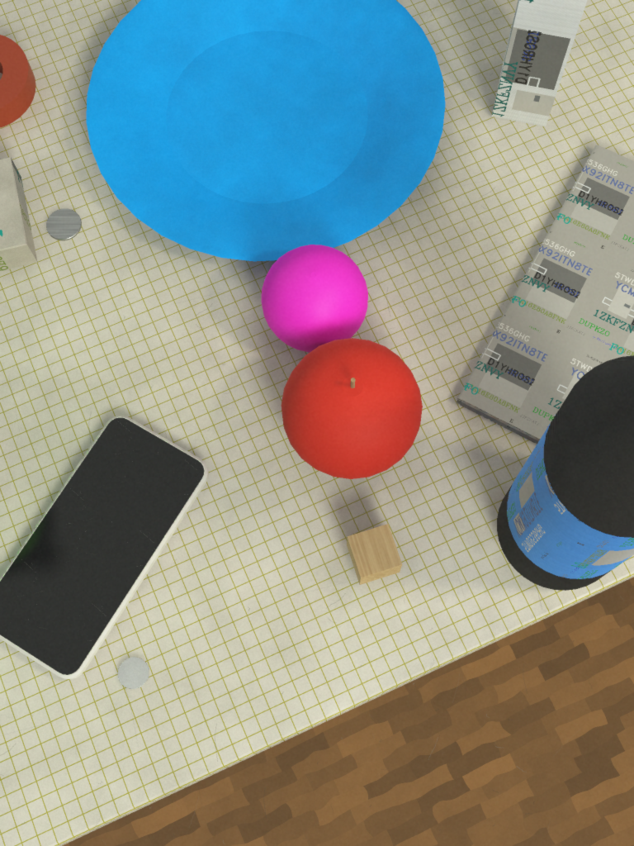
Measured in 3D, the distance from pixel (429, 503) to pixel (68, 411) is 24 centimetres.
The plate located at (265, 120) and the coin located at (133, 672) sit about 38 centimetres from each other.
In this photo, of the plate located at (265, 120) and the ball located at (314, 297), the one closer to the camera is the ball.
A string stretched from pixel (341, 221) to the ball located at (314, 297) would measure 9 centimetres.
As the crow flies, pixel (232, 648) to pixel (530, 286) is 30 centimetres.
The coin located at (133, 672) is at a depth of 61 centimetres.
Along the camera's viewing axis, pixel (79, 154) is 72 centimetres out.
